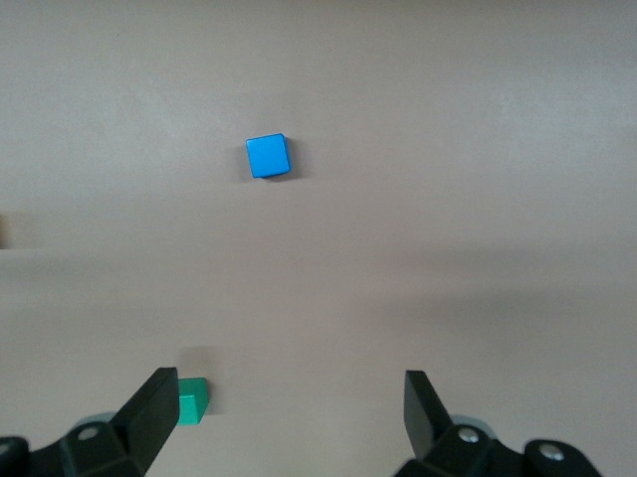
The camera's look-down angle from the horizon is 80 degrees.
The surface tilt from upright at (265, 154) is 89 degrees.
